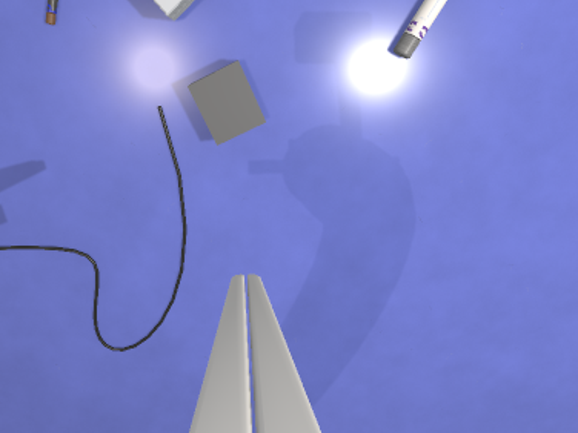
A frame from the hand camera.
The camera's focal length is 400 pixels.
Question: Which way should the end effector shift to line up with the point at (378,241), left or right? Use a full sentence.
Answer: Relative to the end effector, the point at (378,241) falls on the right.

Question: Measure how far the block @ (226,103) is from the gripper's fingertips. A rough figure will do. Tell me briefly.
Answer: The block @ (226,103) sits 8 inches from the gripper's fingertips.

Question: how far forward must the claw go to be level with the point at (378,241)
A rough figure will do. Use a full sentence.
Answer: Counting only the direction the gripper points, the point at (378,241) is ahead of the jaw tips by 8 inches.

